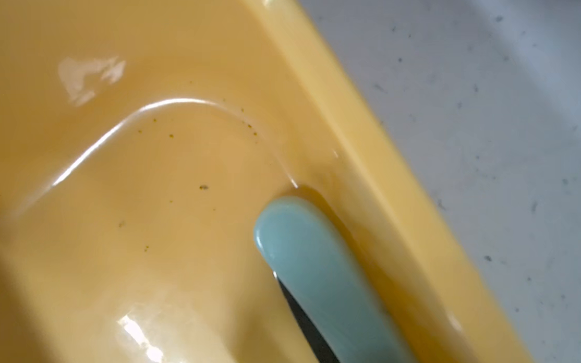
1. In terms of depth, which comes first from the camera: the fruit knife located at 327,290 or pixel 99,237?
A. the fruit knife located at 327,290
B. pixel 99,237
A
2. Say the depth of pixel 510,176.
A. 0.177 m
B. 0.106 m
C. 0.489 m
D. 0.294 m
B
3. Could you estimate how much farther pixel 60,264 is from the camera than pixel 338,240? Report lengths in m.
0.023 m
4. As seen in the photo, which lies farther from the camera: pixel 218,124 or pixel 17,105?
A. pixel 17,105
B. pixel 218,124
B
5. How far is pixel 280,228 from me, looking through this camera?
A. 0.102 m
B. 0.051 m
A
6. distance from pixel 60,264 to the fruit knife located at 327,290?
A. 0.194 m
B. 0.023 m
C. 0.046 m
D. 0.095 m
D
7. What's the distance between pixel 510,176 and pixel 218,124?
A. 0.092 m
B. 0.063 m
A
